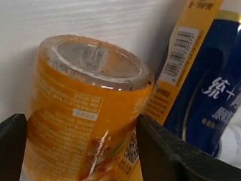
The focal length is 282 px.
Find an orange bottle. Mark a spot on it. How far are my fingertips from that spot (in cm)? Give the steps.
Where the fingertips would meet: pixel (81, 120), depth ≈ 14.9 cm
Orange bottle: pixel (77, 93), depth ≈ 12.5 cm
Ahead = object depth - fingertip depth = 12.5 - 14.9 = -2.4 cm
Right of the fingertips ≈ -0.1 cm
Down from the fingertips ≈ -1.4 cm
Straight-line distance = sqrt(ahead^2 + right^2 + down^2) = sqrt((-2.4)^2 + (-0.1)^2 + (-1.4)^2) = 2.8 cm
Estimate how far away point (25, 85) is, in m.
0.192
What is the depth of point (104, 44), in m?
0.170
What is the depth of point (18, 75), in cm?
19.0
